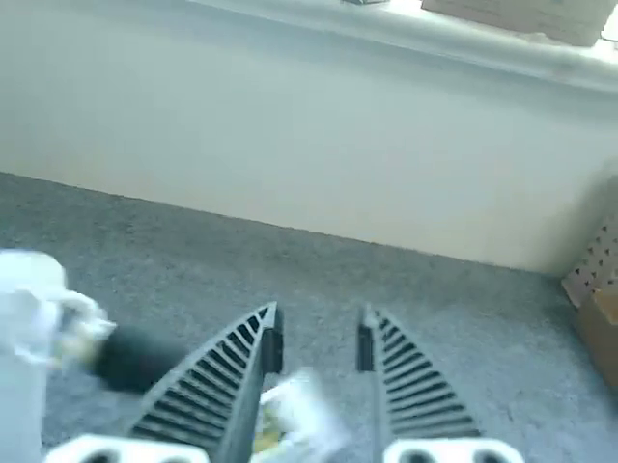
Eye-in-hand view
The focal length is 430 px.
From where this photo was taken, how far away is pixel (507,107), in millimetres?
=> It's 448 millimetres away.
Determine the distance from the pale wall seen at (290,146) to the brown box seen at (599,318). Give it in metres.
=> My estimate is 0.37 metres.
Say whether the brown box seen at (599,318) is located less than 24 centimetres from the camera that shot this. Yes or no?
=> no
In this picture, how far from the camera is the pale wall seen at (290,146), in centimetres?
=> 50 centimetres, roughly.
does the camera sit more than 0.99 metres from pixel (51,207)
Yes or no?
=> no
